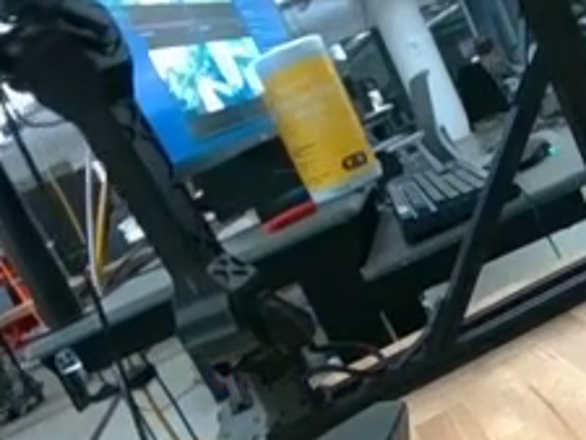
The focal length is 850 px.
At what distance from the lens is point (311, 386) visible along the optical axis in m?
0.788

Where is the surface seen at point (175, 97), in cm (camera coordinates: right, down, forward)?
(-14.2, -15.5, 117.2)

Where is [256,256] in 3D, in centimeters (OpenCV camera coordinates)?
(-4.0, 4.7, 109.7)

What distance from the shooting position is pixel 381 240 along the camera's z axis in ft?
3.855

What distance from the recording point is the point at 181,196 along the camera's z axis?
0.760 metres

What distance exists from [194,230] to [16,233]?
0.427m

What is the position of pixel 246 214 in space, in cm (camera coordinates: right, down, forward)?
(-6.0, -0.6, 125.4)

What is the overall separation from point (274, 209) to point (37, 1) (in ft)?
1.910

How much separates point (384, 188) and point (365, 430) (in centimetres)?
115.7

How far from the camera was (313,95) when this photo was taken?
119.5 centimetres

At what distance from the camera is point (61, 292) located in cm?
112.2

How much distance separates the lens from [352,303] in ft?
3.717

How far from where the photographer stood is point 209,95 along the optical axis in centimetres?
123.5

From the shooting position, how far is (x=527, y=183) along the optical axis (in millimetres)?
1104

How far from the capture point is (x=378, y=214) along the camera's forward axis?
4.008 feet
